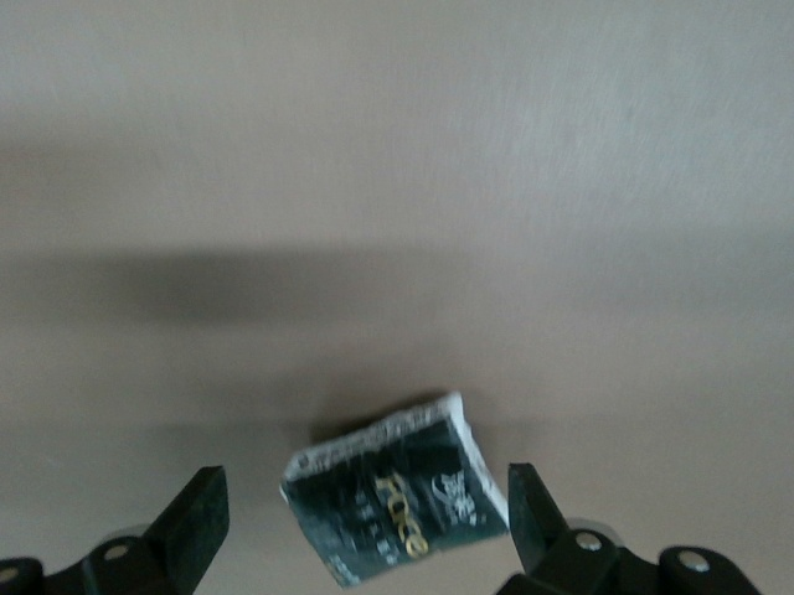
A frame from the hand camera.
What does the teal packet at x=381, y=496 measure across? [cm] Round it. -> Close to 7cm.
